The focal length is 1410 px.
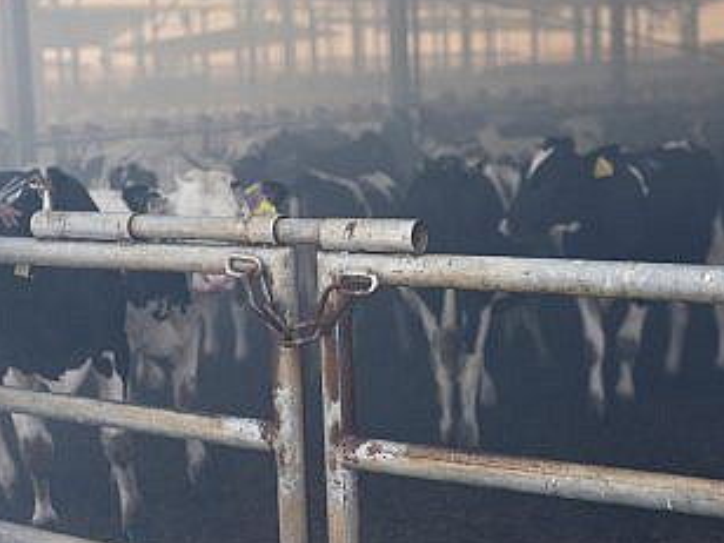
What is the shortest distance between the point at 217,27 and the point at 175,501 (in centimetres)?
3385

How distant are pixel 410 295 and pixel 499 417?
4.18 feet

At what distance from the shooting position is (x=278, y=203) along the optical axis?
7874mm

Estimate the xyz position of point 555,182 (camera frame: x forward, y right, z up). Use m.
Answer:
(8.68, 1.17, 0.54)

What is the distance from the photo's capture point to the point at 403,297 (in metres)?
9.43

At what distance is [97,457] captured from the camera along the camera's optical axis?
685cm

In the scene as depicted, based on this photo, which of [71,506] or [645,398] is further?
[645,398]

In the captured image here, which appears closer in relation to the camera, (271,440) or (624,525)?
(271,440)

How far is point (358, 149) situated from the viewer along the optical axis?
41.9ft

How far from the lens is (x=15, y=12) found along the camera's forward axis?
11.6 m

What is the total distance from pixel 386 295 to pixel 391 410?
235 centimetres

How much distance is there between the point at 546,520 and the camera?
5598 millimetres

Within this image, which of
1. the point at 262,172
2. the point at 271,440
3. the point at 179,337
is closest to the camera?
the point at 271,440

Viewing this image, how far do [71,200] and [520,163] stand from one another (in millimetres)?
5484

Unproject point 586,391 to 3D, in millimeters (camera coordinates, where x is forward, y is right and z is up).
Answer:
(8355, 1306, -703)

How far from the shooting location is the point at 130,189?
23.2ft

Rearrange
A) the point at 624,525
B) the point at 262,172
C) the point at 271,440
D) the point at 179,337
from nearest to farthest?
the point at 271,440, the point at 624,525, the point at 179,337, the point at 262,172

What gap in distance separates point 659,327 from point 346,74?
106ft

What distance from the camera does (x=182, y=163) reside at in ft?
40.8

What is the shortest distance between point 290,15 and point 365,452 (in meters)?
32.2

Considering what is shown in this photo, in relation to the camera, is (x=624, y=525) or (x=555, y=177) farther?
(x=555, y=177)

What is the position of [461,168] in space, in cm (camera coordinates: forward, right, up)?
(902, 63, 65)

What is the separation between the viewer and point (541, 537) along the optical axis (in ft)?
17.7
